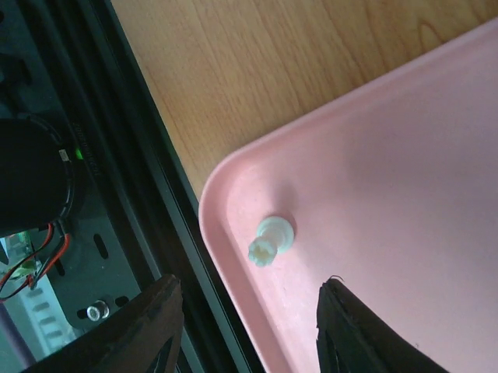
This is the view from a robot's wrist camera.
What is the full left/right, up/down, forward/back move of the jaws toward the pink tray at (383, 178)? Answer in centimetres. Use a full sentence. Your fingertips get to the pink tray if you move the hand 5.3 centimetres right, 2.0 centimetres up and 4.4 centimetres forward.
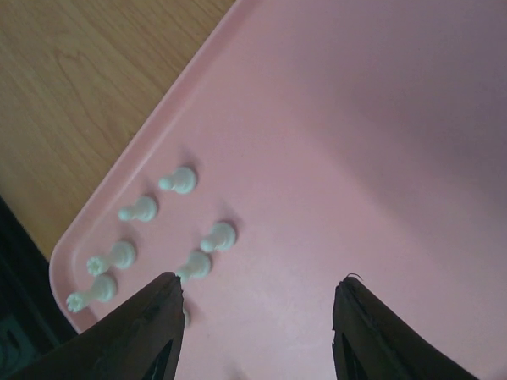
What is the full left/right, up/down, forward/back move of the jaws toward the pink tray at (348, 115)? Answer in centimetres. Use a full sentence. Your fingertips get to the pink tray if you move the hand 4.2 centimetres right, 2.8 centimetres up and 9.2 centimetres forward.
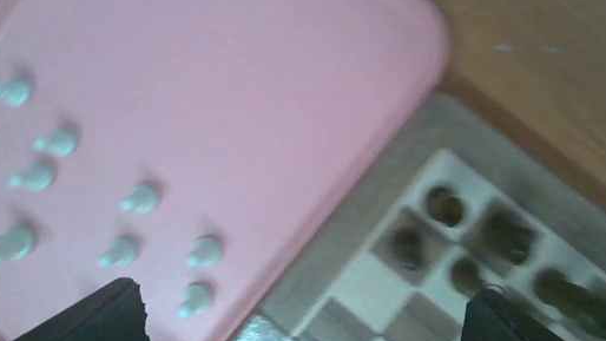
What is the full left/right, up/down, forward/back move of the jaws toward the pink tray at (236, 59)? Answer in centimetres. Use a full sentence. Your fingertips get to the pink tray if you move the hand 4.2 centimetres left, 0.4 centimetres up and 18.0 centimetres forward.
